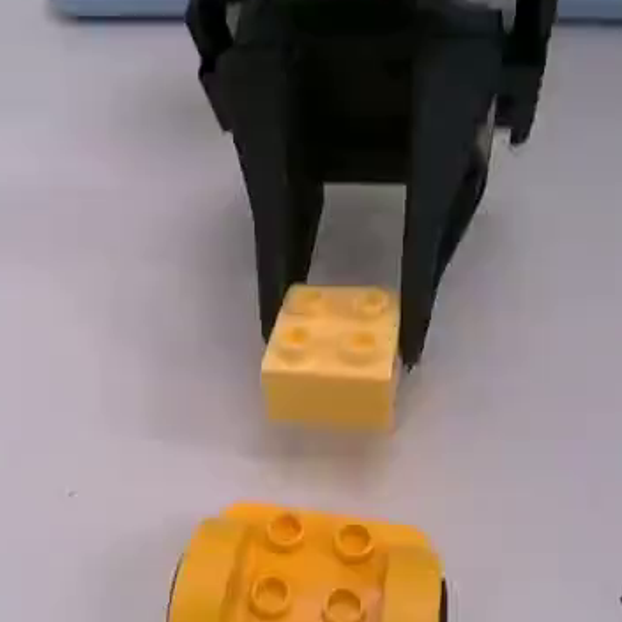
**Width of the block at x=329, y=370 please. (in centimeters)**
3.2

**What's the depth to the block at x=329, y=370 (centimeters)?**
16.5

